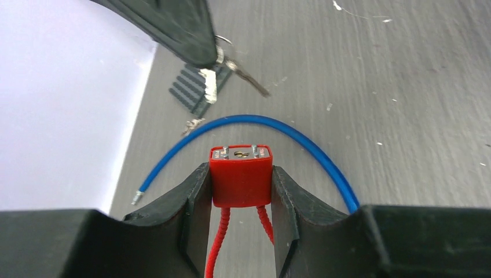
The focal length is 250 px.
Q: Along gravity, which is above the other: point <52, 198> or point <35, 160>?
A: point <35, 160>
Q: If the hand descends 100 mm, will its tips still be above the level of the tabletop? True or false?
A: true
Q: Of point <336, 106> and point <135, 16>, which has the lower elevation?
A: point <336, 106>
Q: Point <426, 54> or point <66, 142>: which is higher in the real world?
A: point <66, 142>
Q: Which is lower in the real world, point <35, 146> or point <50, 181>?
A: point <50, 181>
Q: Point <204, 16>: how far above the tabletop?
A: 212 mm
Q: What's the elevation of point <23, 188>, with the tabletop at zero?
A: 159 mm
